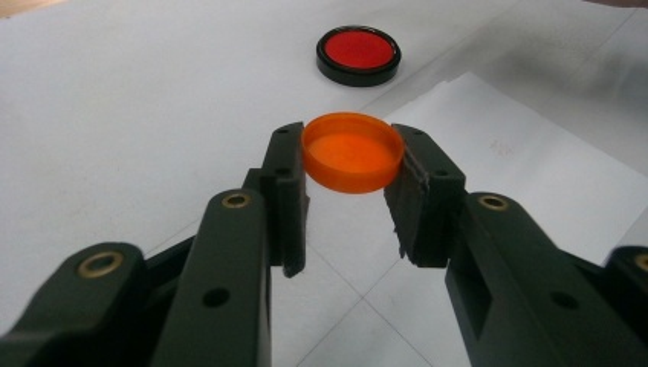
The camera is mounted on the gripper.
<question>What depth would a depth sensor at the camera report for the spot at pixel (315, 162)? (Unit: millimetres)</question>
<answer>Roughly 101 millimetres from the viewpoint.</answer>
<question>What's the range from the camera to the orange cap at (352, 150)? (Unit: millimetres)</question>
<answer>I'd say 111 millimetres.</answer>
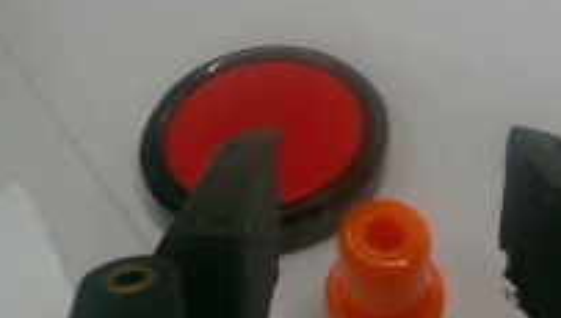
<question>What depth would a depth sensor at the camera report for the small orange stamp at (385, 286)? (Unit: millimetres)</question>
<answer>Roughly 117 millimetres from the viewpoint.</answer>
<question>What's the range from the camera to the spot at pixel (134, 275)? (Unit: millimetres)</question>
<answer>I'd say 71 millimetres.</answer>
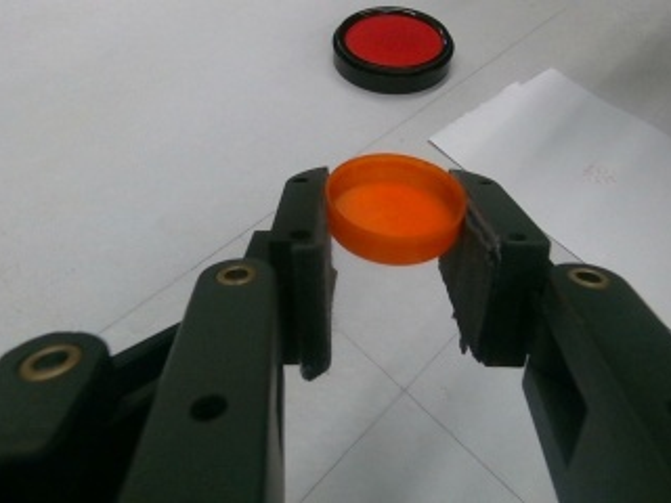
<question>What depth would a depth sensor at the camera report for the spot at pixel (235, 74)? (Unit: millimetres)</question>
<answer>Roughly 260 millimetres from the viewpoint.</answer>
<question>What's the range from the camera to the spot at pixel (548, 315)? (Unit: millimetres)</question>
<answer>I'd say 69 millimetres.</answer>
